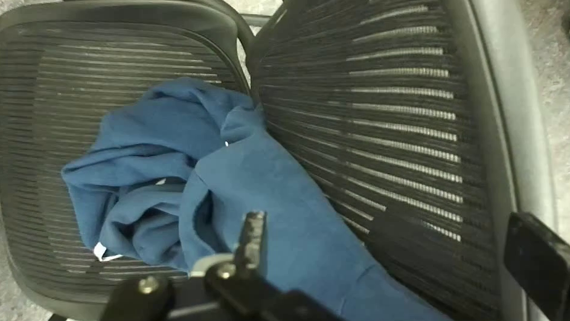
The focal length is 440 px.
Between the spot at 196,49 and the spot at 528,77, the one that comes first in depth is the spot at 528,77.
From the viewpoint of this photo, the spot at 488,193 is 19.7 centimeters away.
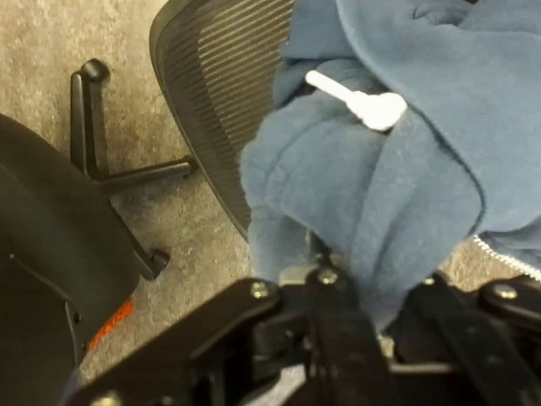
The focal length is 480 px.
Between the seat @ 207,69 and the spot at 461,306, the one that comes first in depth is the spot at 461,306.
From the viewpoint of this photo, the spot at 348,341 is 9.6 centimeters away.
